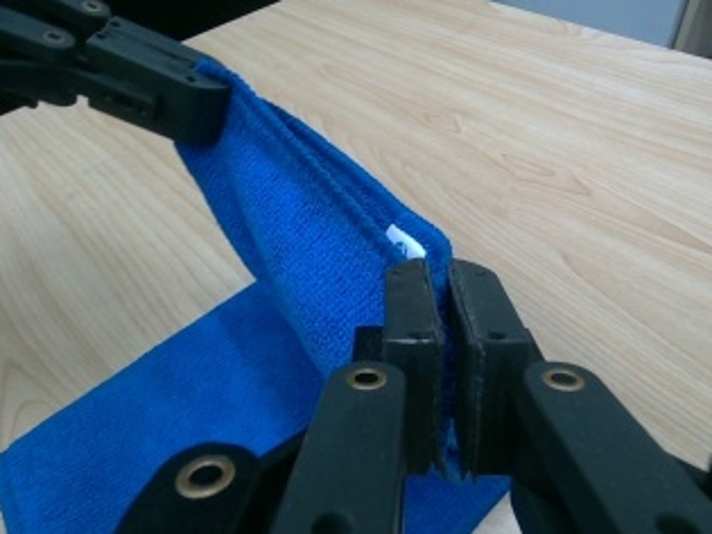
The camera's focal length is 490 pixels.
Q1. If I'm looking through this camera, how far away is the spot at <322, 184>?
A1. 5.1 in.

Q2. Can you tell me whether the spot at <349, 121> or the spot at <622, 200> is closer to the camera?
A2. The spot at <622, 200>.

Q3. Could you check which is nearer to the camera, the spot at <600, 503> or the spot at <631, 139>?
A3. The spot at <600, 503>.

